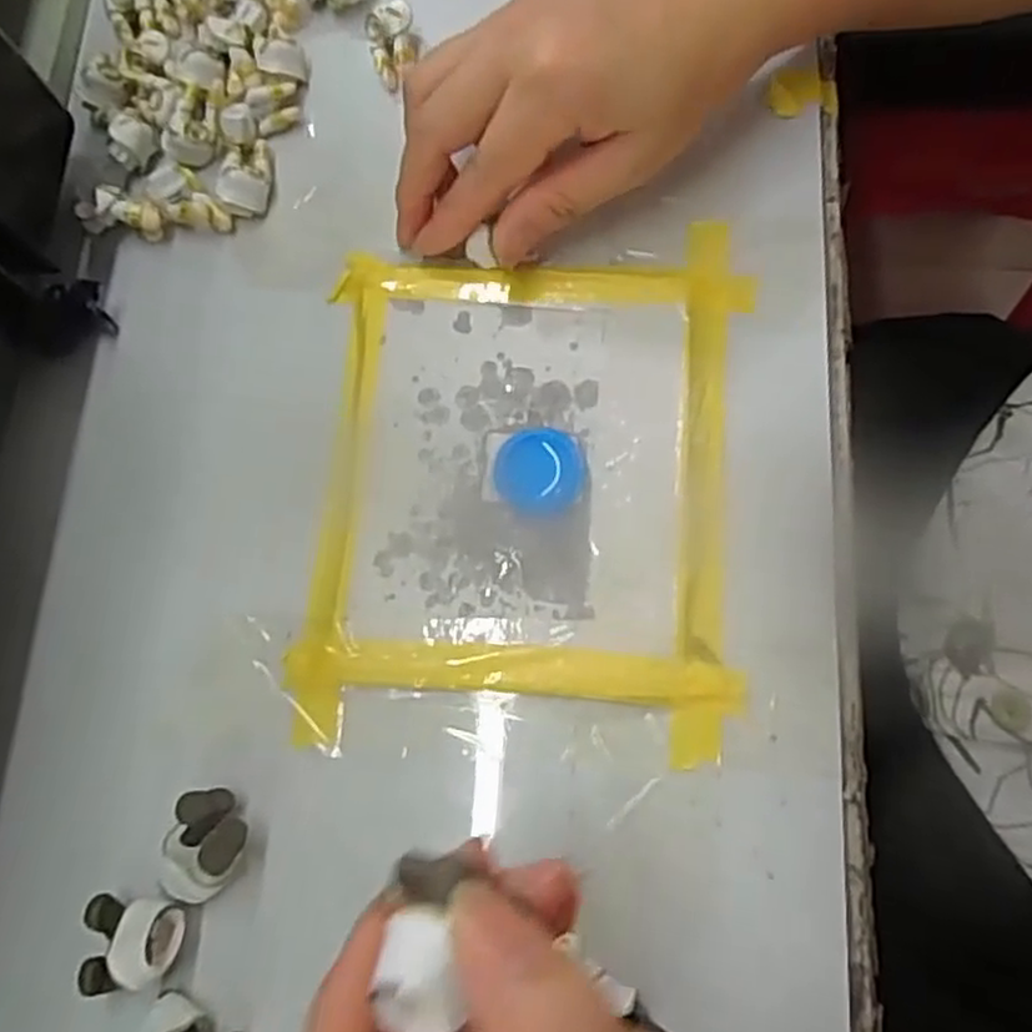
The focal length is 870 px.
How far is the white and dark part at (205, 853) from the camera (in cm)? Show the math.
Opposite edges: (199, 789), (199, 905)
Real span ≈ 3.5 cm
Span in the image = 905 − 789 = 116 px
Distance = focal length × real span / span in the image = 870 × 3.5 / 116 = 26.2 cm
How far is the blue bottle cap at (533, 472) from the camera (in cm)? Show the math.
Opposite edges: (491, 472), (588, 472)
Real span ≈ 3.2 cm
Span in the image = 588 − 491 = 97 px
Distance = focal length × real span / span in the image = 870 × 3.2 / 97 = 28.7 cm
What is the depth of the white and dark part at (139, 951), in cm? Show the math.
Opposite edges: (82, 922), (188, 922)
Real span ≈ 3.1 cm
Span in the image = 188 − 82 = 106 px
Distance = focal length × real span / span in the image = 870 × 3.1 / 106 = 25.4 cm
